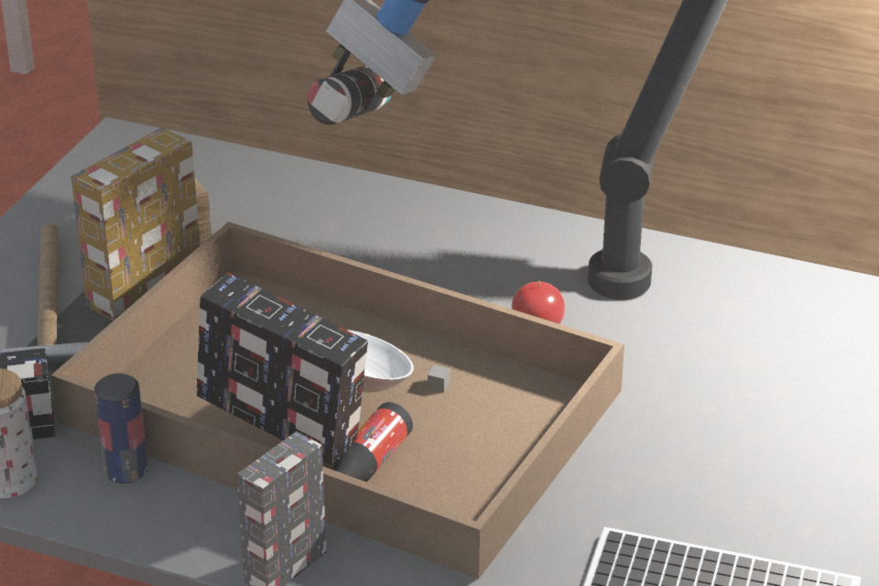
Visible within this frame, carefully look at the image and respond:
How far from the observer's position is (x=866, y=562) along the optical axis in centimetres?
230.4

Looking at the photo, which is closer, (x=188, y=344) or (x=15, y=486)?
(x=15, y=486)

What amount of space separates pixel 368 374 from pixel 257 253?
319 millimetres

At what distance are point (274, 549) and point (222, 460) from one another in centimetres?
20.5

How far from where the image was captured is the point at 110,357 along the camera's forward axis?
2.56m

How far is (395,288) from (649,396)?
37.0 centimetres

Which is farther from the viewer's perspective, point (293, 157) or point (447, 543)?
point (293, 157)

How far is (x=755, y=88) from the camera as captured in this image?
2695 mm

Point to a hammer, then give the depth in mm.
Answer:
[49,302], 2684 mm

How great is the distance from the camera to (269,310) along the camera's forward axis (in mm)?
2319

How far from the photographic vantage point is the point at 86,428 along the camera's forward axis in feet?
8.17

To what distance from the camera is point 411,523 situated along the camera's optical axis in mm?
2287

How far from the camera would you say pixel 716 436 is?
249.4cm

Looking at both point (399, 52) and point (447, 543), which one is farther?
point (399, 52)

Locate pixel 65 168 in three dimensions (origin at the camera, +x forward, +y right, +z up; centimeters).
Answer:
(301.5, -56.7, 18.8)

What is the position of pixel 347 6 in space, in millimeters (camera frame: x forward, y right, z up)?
(2616, -121, 377)

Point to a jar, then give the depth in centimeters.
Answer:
[343, 95], 260.2 centimeters

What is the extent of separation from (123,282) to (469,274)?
48.1 centimetres

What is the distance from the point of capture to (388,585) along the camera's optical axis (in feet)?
7.45
